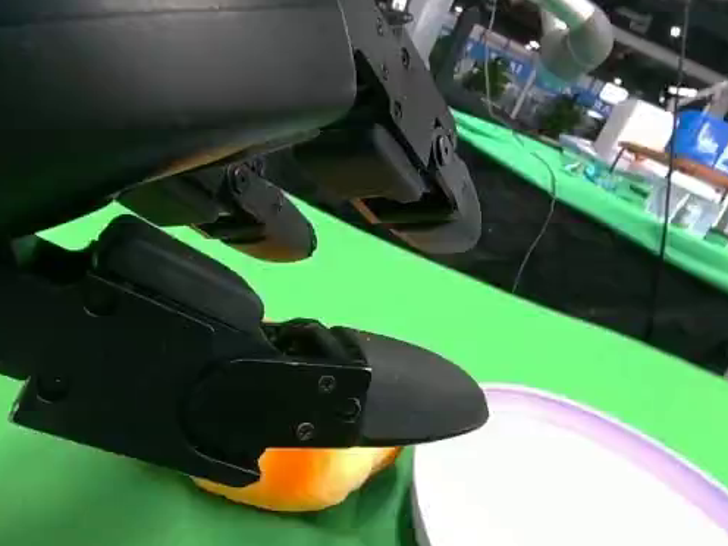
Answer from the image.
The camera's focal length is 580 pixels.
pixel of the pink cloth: pink cloth not visible
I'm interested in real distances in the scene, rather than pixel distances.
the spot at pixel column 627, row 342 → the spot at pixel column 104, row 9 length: 56.7 cm
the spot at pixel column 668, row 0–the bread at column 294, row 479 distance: 625.4 cm
